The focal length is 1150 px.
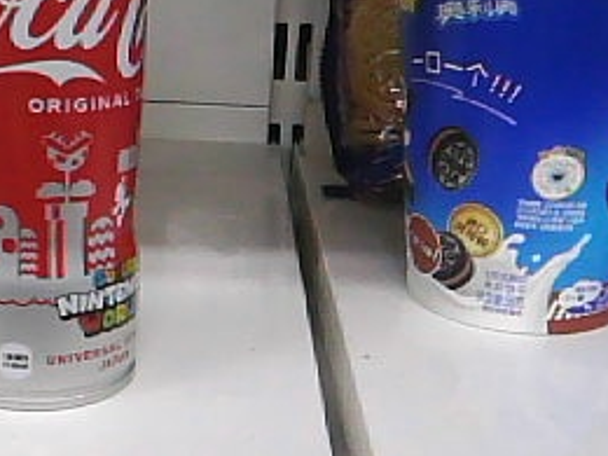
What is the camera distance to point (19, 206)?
266mm

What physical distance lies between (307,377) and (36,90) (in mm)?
111

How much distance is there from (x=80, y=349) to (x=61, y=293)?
16 mm

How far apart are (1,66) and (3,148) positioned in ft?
0.06

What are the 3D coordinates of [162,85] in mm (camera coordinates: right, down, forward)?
(-70, -70, 570)

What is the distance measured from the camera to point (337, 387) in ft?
1.08

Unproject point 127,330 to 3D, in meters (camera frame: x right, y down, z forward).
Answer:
(-0.045, 0.026, 0.294)

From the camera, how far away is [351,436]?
298mm

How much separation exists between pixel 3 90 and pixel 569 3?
148mm

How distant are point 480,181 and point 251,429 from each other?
0.344ft

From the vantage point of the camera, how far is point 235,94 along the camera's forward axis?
0.57 m

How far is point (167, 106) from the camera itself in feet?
1.88

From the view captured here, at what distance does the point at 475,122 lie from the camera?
1.095 ft

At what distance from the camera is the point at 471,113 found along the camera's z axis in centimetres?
33.3

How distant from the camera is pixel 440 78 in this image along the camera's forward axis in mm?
336

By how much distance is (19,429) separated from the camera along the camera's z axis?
0.27 m

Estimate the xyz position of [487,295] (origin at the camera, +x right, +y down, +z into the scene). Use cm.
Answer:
(5.4, 2.0, 35.1)

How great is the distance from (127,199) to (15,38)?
0.05 meters
